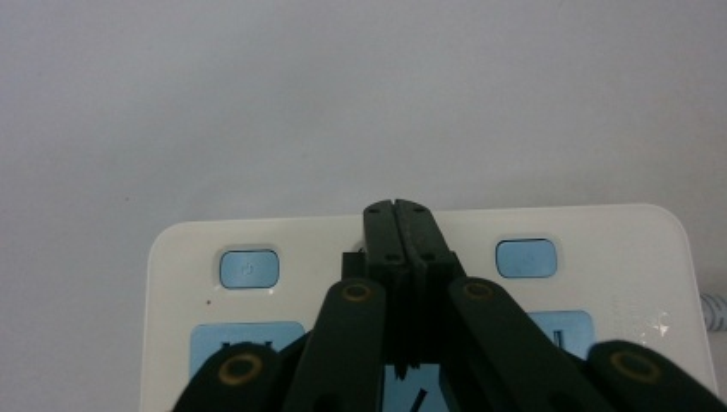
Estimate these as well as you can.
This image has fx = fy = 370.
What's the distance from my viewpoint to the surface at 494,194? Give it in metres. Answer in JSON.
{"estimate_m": 0.147}
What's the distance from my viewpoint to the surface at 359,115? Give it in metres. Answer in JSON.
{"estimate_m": 0.154}
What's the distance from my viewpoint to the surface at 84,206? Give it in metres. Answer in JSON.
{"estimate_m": 0.148}
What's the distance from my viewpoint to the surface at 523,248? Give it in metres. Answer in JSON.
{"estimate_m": 0.113}
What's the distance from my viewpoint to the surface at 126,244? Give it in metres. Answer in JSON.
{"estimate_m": 0.145}
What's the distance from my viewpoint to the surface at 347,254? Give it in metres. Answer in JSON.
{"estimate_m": 0.103}
